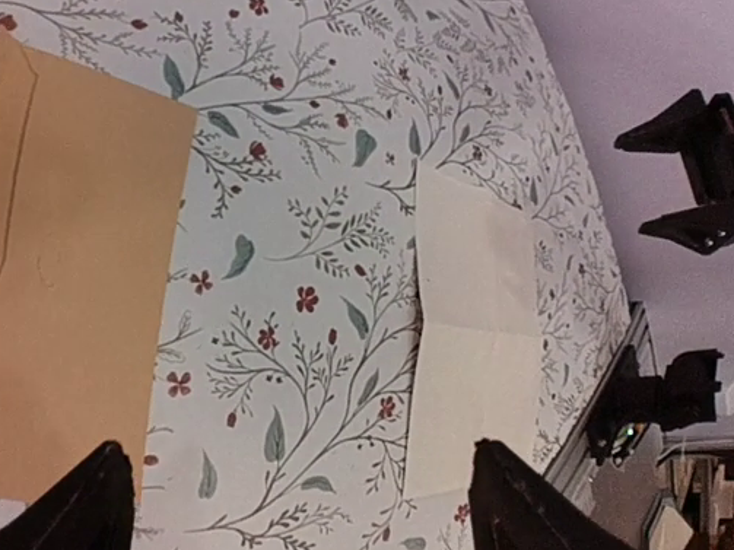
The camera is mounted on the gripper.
To tow the tan envelope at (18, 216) further from the centre of the photo, which side of it should the rope be tied to, right or left?
left
Pulling the tan envelope to centre it in the picture: is the leading edge its right or left side?
right
